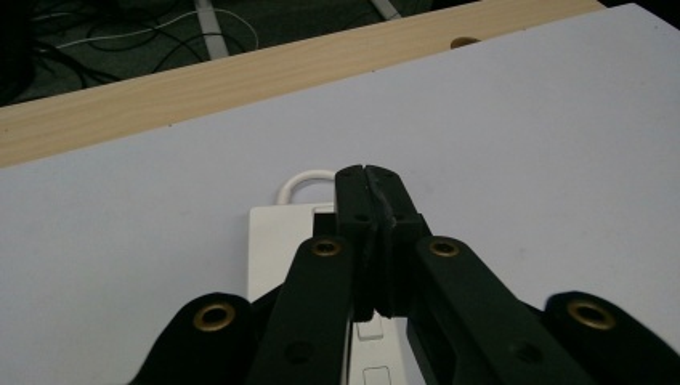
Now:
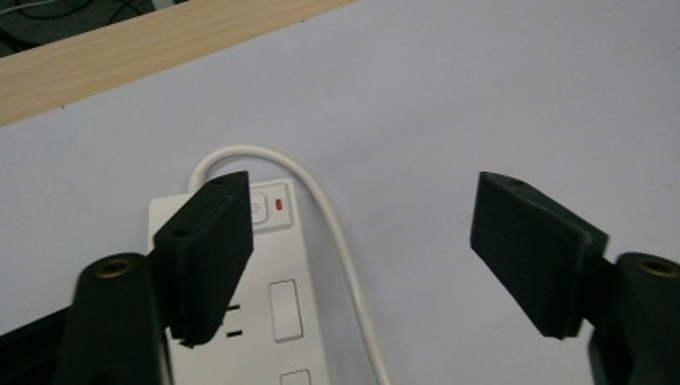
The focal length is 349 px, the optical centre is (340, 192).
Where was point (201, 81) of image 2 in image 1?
[286, 113]
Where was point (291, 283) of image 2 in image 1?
hidden
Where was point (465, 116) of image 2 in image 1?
[517, 162]
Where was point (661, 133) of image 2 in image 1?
out of view
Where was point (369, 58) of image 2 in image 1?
[431, 106]
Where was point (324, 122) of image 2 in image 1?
[393, 157]
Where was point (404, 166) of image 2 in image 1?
[464, 200]
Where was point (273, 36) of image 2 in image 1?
[348, 81]
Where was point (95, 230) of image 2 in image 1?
[194, 231]
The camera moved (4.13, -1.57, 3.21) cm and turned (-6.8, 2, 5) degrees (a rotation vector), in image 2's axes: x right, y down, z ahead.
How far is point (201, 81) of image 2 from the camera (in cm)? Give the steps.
Match in image 1: (286, 113)
Lens distortion: small
Corrected for the turn = (286, 113) rotated by (6.8, -2, -5) degrees = (263, 73)
Parallax in x = 263 - 201 = 62 px
Pixels from centre = 263 - 340 = -77 px
Depth = (focal length × move right - pixels from centre × move ahead) / parallax = (349 × 4.13 - (-77) × 3.21) / 62 = (1441.37 - (-247.17)) / 62 = 1688.54 / 62 = 27.2 cm
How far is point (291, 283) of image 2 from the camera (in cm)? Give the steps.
Match in image 1: hidden, so can't triangulate
Depth ≈ 18.1 cm
